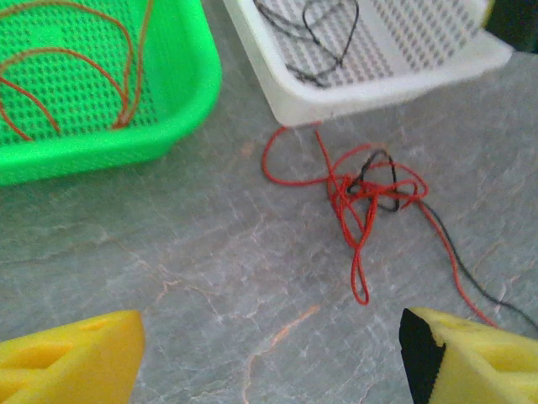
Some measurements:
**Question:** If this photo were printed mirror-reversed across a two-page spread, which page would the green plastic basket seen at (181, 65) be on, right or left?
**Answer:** right

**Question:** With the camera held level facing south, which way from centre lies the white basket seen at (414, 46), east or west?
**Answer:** west

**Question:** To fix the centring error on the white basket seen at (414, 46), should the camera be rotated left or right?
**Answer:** right

